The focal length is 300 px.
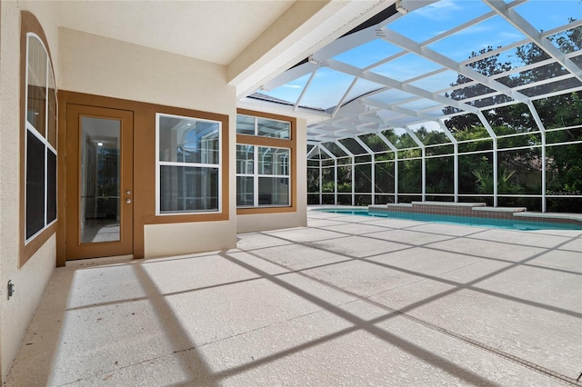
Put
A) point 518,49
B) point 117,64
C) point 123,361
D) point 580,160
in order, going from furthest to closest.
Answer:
1. point 580,160
2. point 518,49
3. point 117,64
4. point 123,361

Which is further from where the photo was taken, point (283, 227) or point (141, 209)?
point (283, 227)

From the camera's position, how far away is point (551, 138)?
10.5m

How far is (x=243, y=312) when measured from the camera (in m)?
2.65

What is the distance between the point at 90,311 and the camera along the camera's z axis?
2.70m

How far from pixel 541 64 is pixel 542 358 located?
7875mm

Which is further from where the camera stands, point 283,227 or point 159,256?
point 283,227

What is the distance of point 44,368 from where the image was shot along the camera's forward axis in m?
1.83

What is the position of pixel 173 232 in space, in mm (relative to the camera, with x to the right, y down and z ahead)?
(-1950, 640, 4965)

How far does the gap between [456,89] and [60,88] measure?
9232mm

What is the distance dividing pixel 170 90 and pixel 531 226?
35.3 feet

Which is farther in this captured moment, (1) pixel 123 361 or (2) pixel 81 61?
(2) pixel 81 61

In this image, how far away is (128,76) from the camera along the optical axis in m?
4.59

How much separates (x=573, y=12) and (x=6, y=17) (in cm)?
874

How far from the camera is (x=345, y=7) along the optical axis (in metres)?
3.25

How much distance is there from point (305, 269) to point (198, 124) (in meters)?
3.16

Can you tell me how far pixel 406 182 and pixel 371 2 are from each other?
492 inches

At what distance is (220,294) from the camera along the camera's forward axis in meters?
3.10

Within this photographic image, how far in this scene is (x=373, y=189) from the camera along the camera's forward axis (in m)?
16.0

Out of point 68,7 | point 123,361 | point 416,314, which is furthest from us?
point 68,7

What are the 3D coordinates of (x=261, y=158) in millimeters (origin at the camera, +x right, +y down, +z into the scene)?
(-810, -960, 8219)

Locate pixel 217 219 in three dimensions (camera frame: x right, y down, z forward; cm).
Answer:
(-133, 47, 544)

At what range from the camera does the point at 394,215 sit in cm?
1281
